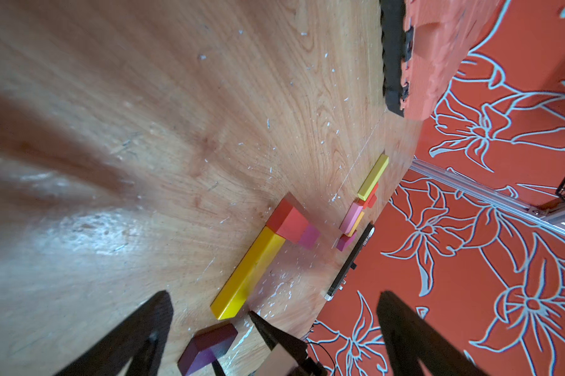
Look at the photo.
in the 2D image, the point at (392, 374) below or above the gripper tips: below
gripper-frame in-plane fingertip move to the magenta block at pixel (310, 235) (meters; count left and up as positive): -0.049, -0.095
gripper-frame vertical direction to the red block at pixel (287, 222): down
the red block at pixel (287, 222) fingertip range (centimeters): 11.4
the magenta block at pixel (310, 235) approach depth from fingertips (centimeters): 15.4
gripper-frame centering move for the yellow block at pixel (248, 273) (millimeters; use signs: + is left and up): 24, -75
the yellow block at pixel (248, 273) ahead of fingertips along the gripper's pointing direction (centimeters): 8.0
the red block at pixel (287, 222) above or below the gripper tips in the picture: above
